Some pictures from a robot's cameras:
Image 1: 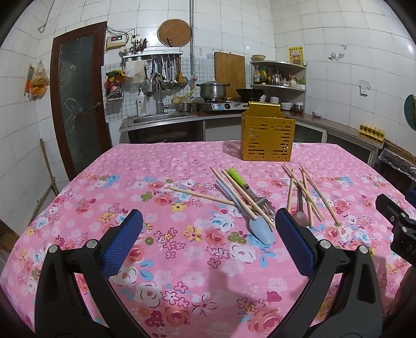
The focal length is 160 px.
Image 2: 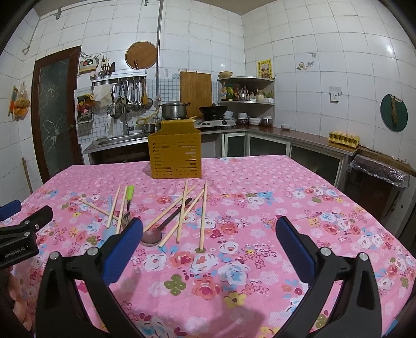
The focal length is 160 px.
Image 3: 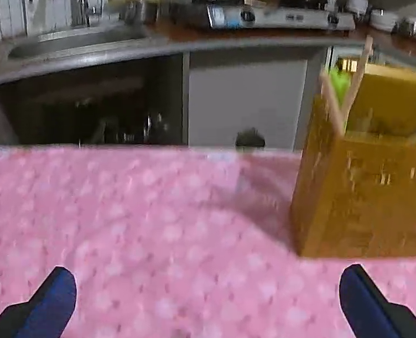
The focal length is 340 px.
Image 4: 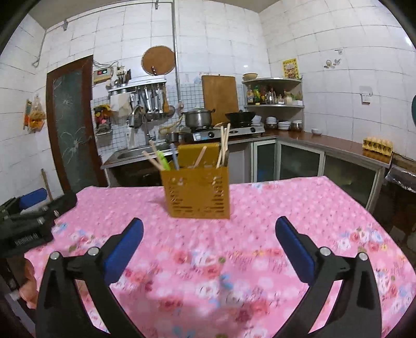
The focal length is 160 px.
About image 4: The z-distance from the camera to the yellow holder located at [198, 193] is 0.4 meters.
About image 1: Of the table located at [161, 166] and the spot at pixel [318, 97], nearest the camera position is the table located at [161, 166].
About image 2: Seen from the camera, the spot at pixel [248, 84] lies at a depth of 1.8 meters.
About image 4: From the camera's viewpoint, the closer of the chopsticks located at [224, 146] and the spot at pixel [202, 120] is the chopsticks located at [224, 146].
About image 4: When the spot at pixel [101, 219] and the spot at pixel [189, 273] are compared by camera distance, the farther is the spot at pixel [101, 219].
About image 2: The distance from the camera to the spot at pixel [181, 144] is 0.4 meters.
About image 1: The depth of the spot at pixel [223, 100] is 1.4 meters.
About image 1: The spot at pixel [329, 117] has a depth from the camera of 1.4 meters.
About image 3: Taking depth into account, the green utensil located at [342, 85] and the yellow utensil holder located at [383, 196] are 0.1 meters apart.
